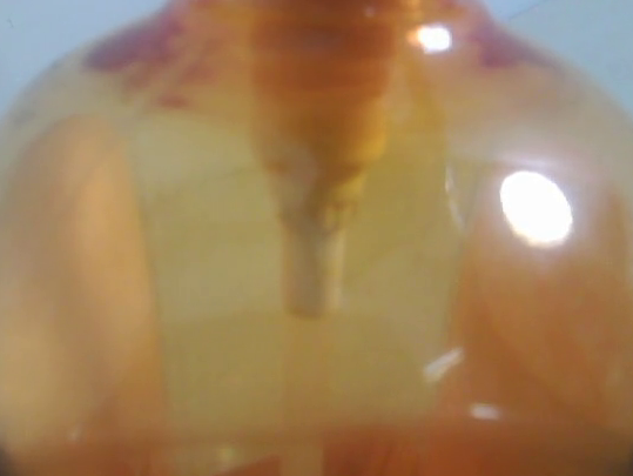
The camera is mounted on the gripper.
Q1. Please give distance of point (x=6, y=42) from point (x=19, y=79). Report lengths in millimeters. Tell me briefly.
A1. Just about 27 millimetres.

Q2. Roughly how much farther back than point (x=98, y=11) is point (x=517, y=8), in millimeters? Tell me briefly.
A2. Something like 85 millimetres.

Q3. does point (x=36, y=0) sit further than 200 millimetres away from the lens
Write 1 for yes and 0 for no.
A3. 1

